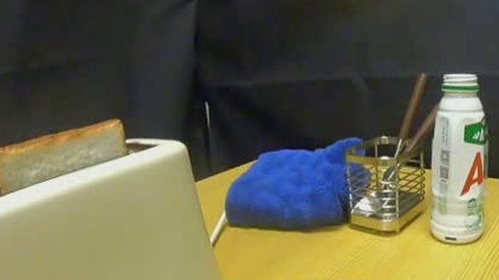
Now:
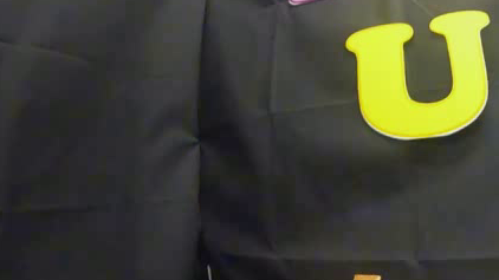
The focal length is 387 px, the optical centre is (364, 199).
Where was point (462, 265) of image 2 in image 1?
[405, 89]
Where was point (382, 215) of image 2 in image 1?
[334, 42]
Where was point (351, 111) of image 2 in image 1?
out of view
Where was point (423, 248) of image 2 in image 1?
[370, 72]
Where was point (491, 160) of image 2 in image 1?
out of view
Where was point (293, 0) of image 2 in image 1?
out of view
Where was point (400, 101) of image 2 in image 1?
out of view
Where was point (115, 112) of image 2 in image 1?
out of view
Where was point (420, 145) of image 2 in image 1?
out of view
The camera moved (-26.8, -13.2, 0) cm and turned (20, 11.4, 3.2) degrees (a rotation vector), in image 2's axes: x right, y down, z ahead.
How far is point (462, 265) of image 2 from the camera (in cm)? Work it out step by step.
In image 1: (405, 89)
Lens distortion: too large to triangulate
Depth by eye ≈ 73.6 cm
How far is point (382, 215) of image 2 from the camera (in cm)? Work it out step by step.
In image 1: (334, 42)
Lens distortion: too large to triangulate
Depth by eye ≈ 79.6 cm
